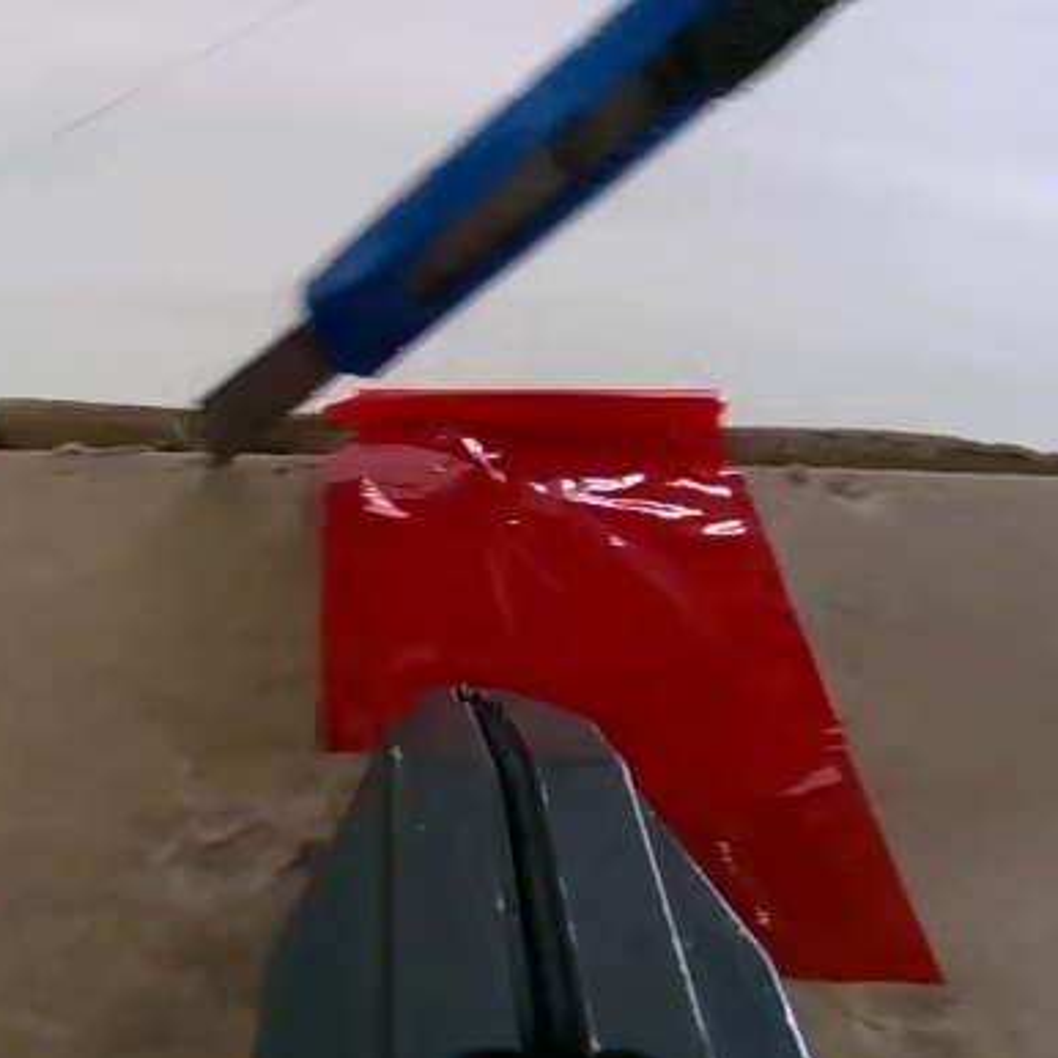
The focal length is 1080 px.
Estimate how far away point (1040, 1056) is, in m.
0.090
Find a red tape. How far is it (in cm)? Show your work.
Pixel: (612, 645)
Edges: (321, 682), (823, 686)
Size in the image = sqrt((823 - 321)^2 + (686 - 682)^2) = 502 px
Actual size: about 5.2 cm
Depth = focal length * actual size / size in the image = 1080 * 5.2 / 502 = 11.2 cm
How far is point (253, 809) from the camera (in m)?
0.096
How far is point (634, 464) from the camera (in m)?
0.130
